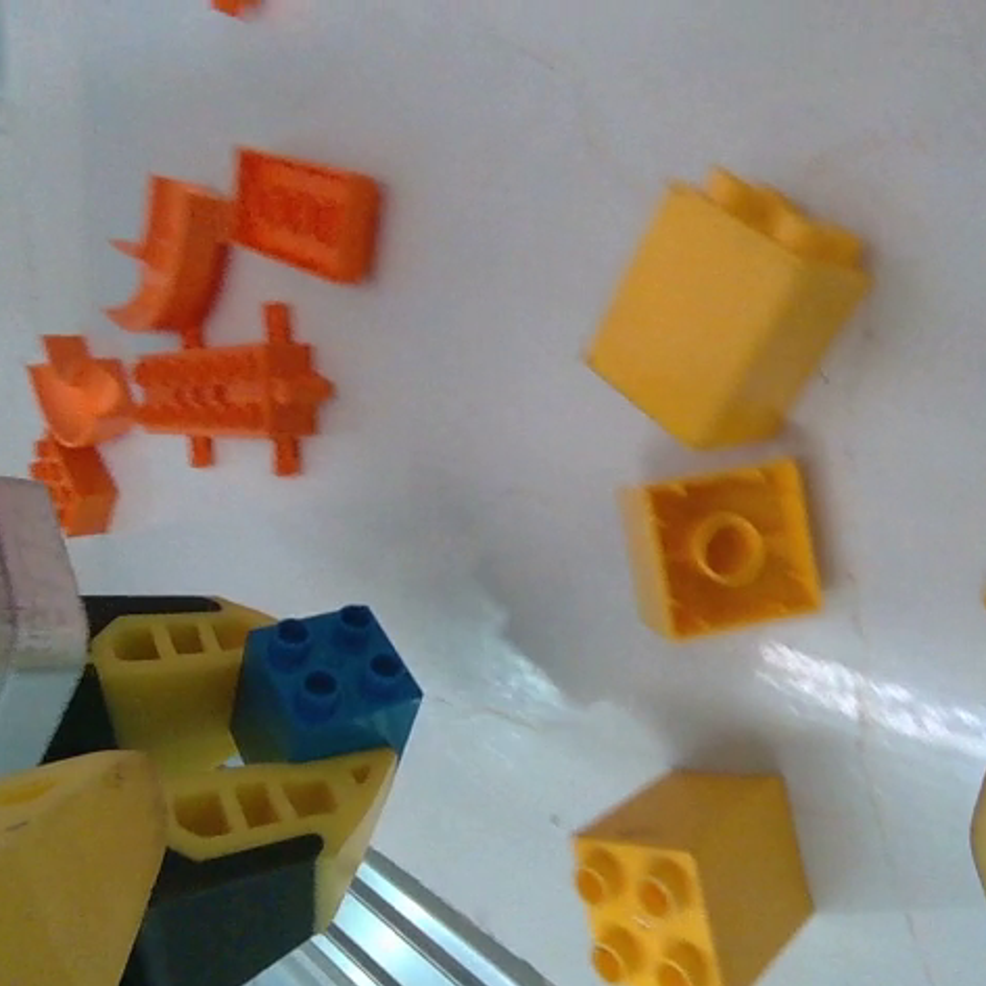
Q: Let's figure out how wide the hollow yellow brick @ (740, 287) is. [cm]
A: 4
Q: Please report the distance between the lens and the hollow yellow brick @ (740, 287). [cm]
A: 14
